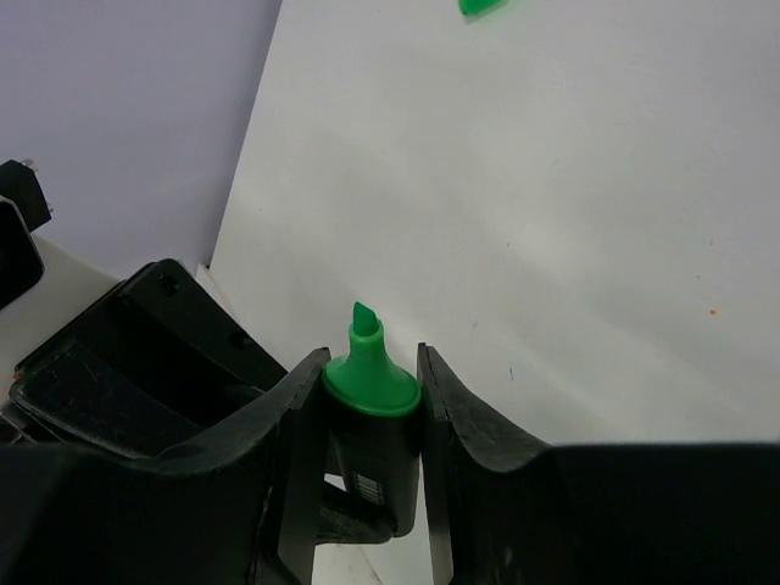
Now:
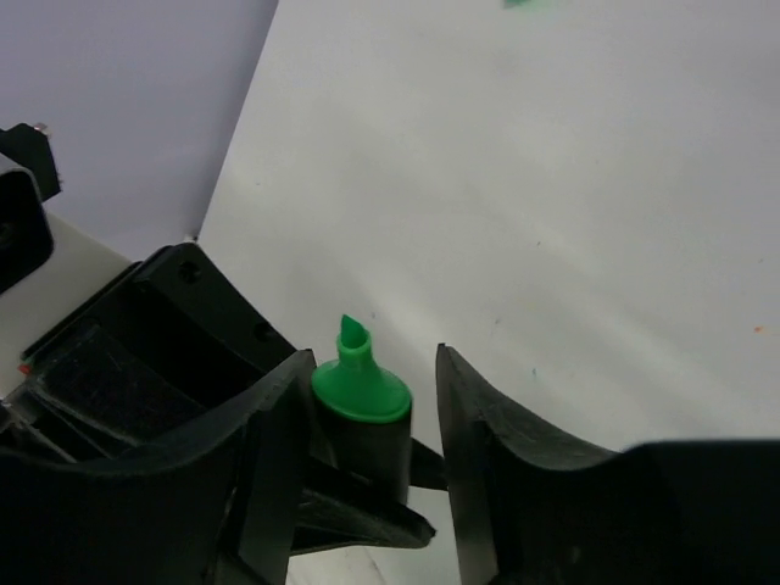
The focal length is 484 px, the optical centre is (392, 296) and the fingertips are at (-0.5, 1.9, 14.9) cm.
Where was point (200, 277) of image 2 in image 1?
[179, 289]
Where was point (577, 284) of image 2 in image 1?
[547, 281]
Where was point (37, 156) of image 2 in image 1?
[24, 189]
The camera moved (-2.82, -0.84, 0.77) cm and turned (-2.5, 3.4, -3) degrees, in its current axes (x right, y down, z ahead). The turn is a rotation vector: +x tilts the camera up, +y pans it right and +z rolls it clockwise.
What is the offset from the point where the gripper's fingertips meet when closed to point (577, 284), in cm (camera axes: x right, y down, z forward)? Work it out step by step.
In image 1: (547, 281)
Lens distortion: small
Without the rotation = (547, 281) rotated by (2.5, -3.4, 3) degrees = (517, 268)
Shift in x = 517 - 577 = -60 px
Pixels from centre = 517 - 392 = 125 px
Depth = (focal length · move right - pixels from centre · move ahead) / shift = (484 · (-2.82) - 125 · 0.77) / (-60) = (-1364.88 - 96.25) / (-60) = -1461.13 / (-60) = 24.4 cm
Right of the camera = (x - centre x) · depth / focal length = (577 - 392) · 24.4 / 484 = 9.3 cm
Down from the camera = (y - centre y) · depth / focal length = (284 - 296) · 24.4 / 484 = -0.6 cm
From the fingertips = (right, down, depth) - fingertips = (9.3, -0.6, 24.4) - (-0.5, 1.9, 14.9) = (9.8, -2.5, 9.5) cm
Between the fingers? no
